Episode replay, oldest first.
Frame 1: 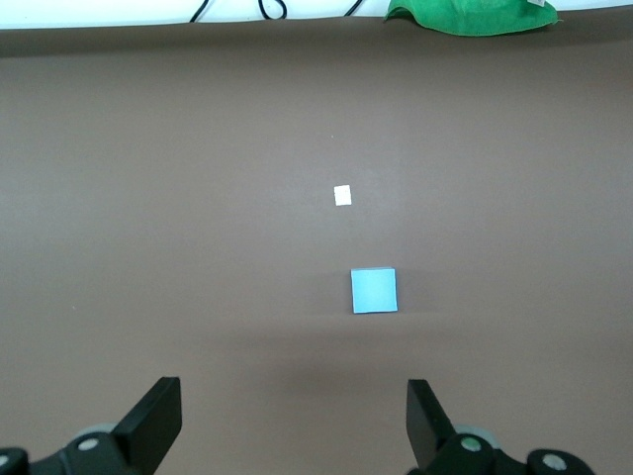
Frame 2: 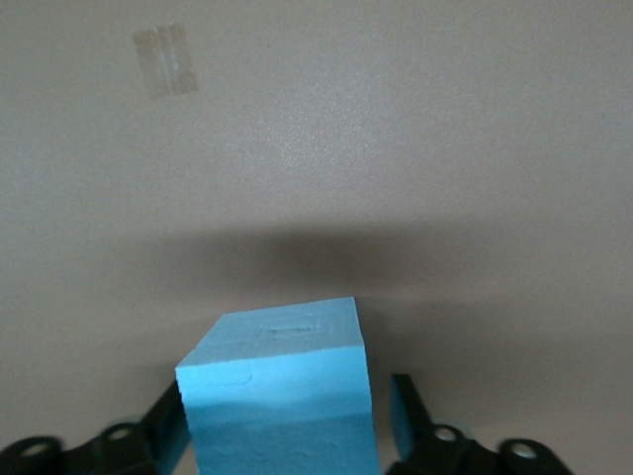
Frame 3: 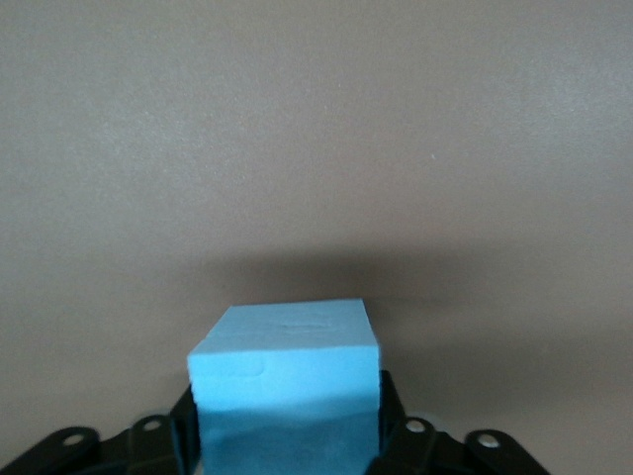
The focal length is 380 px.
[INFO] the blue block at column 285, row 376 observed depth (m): 0.120
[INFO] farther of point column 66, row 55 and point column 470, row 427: point column 470, row 427
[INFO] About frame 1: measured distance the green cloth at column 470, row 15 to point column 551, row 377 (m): 0.547
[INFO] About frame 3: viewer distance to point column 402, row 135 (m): 0.167
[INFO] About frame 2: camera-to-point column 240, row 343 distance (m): 0.125
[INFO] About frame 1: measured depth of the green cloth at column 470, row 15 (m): 0.555
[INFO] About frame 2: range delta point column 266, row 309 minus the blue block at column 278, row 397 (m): 0.050
